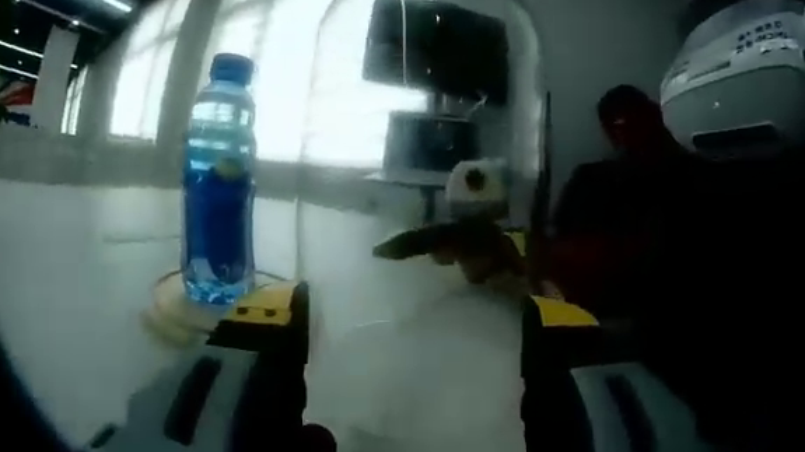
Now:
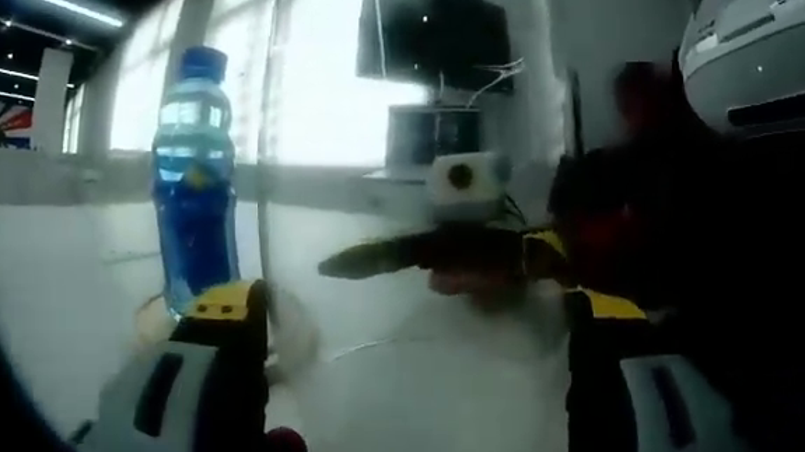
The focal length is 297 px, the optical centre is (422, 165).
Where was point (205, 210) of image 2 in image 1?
[229, 198]
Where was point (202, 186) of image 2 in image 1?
[228, 177]
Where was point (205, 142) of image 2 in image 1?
[237, 138]
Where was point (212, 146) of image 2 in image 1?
[241, 142]
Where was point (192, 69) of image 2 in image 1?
[222, 72]
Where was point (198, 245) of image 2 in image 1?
[220, 228]
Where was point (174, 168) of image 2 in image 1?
[203, 159]
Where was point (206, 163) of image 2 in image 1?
[235, 156]
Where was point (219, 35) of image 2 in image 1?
[227, 27]
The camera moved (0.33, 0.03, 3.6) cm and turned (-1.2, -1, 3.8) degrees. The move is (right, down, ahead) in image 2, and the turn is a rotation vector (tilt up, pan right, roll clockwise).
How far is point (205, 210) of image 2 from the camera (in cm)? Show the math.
Same point in image 1: (229, 198)
Lens distortion: too large to triangulate
Depth by eye ~ 15.3 cm
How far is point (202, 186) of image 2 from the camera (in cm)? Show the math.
Same point in image 1: (228, 177)
Lens distortion: too large to triangulate
Depth by eye ~ 15.2 cm
